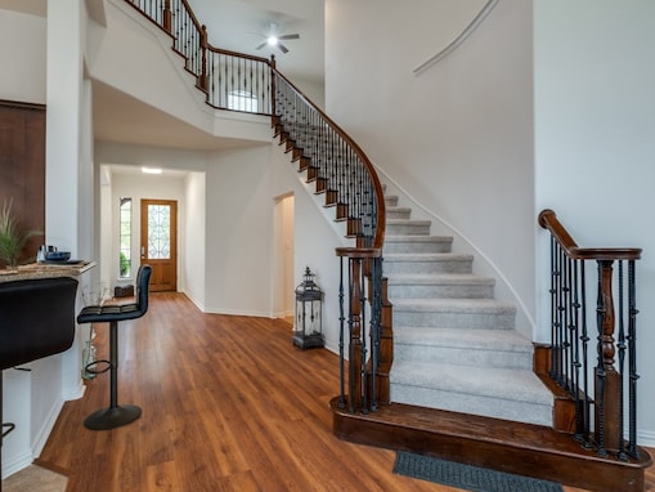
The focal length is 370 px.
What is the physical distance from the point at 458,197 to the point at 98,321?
3167 mm

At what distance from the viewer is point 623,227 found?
2394 millimetres

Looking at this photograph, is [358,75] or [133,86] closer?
[133,86]

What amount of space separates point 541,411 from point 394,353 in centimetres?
90

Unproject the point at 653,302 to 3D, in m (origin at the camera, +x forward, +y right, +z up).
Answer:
(2.35, 1.90, -0.33)

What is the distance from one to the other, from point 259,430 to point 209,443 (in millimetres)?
326

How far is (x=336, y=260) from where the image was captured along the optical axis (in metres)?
4.02

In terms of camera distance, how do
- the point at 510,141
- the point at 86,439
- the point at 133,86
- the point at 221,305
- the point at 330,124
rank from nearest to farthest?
the point at 86,439 → the point at 510,141 → the point at 133,86 → the point at 330,124 → the point at 221,305

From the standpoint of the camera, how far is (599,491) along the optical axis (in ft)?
6.26

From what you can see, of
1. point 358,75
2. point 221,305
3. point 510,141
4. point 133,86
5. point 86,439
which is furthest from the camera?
point 221,305

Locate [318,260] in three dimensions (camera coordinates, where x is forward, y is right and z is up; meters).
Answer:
(4.43, -0.13, -0.18)

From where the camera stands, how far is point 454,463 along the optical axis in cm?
211

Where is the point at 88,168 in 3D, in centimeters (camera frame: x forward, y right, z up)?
(319, -219, 71)

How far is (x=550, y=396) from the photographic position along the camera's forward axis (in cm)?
222

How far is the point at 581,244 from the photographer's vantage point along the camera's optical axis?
2.46 meters

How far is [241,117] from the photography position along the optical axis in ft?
18.3

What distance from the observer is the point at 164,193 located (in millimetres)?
8784

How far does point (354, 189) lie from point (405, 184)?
758mm

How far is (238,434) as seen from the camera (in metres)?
2.31

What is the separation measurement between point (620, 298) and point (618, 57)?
1.49 metres

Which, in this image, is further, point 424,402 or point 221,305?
point 221,305

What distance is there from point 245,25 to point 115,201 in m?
4.83

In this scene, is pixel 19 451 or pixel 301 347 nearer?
pixel 19 451
